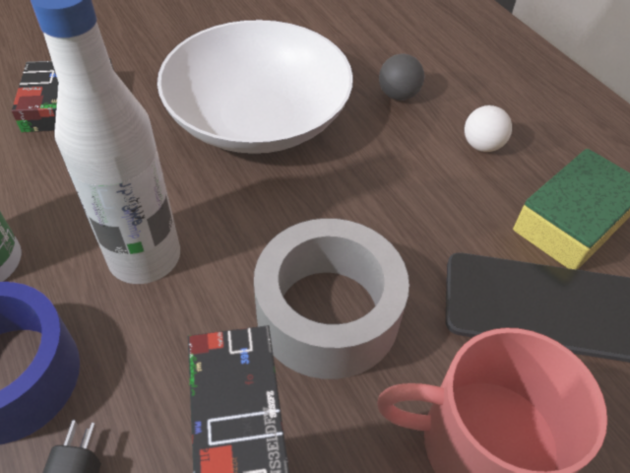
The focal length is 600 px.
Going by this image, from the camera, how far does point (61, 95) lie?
1.159 feet

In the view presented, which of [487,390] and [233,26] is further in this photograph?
[233,26]

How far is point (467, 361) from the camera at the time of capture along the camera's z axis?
1.282 ft

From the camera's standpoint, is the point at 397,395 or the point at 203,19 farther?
the point at 203,19

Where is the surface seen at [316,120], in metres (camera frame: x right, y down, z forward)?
(0.001, -0.113, 0.587)

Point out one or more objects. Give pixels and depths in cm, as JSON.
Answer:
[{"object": "ball", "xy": [488, 128], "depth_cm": 55.2}, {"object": "bowl", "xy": [255, 85], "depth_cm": 62.9}, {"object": "bottle", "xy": [108, 147], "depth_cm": 36.7}]

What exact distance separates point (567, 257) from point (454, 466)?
0.21 meters

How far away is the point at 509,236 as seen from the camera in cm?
52.0

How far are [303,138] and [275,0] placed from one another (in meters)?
0.29

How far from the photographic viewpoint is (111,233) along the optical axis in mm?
427

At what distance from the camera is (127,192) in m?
0.40

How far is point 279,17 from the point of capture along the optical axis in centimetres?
71.6

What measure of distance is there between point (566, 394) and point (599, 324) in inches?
3.94

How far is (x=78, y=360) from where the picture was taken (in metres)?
0.43

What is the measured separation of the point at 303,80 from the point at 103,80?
30.6cm

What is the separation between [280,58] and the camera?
63.4cm

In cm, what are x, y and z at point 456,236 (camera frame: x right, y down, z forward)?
(12.1, 0.0, 51.8)
